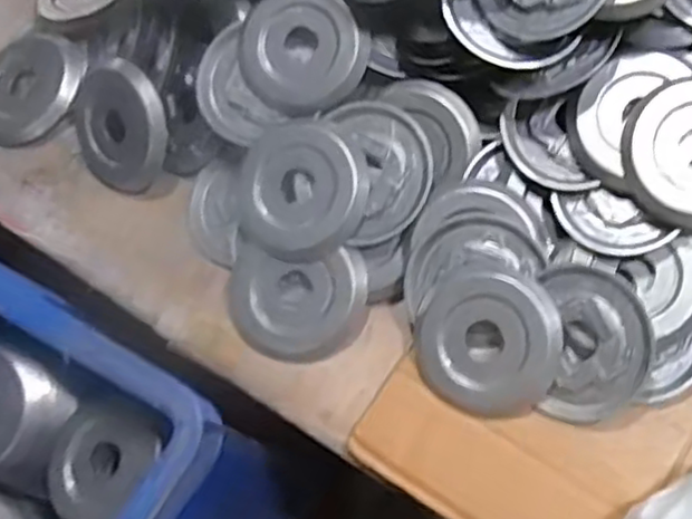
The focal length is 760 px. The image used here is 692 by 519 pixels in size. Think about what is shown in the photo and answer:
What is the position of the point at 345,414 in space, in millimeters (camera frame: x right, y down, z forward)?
(4, 89, 470)

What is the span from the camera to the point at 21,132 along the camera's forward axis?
60.1 cm

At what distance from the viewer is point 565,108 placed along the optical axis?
0.423 metres

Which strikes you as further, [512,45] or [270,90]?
[270,90]

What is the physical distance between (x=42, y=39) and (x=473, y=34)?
338 mm

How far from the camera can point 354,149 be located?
0.471m

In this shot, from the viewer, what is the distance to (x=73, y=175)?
0.589 meters

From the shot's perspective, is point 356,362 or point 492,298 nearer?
point 492,298

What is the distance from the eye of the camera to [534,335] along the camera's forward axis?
1.374 ft

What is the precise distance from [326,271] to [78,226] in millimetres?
192

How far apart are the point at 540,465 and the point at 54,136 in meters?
0.410

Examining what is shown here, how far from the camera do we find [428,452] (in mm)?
441

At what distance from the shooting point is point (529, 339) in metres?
0.420

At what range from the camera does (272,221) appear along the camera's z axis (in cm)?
48.9

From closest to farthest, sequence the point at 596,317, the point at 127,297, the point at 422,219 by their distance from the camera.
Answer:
the point at 596,317 → the point at 422,219 → the point at 127,297

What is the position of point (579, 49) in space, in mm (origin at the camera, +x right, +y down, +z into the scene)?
(132, -119, 410)

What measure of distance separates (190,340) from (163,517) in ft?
0.336

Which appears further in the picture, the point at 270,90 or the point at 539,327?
the point at 270,90

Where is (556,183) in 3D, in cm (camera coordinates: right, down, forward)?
(12.2, -4.3, 42.7)

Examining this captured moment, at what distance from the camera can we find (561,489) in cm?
41.2

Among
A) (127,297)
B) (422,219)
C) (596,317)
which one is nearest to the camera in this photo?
(596,317)

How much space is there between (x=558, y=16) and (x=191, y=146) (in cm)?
27.2

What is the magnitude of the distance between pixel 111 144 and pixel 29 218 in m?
0.078
